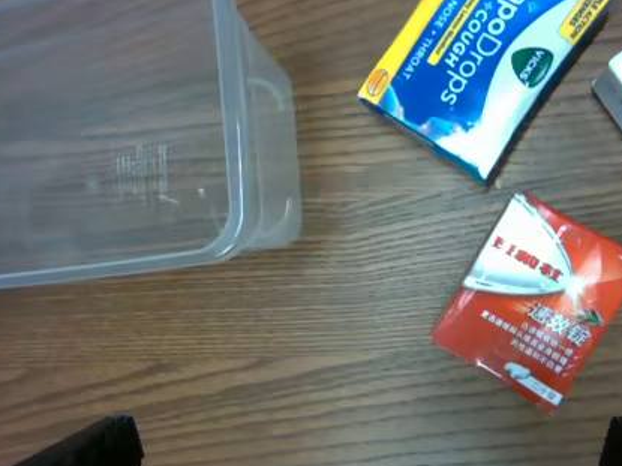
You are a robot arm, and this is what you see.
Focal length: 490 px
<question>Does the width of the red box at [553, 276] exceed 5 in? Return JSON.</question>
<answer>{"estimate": false}</answer>
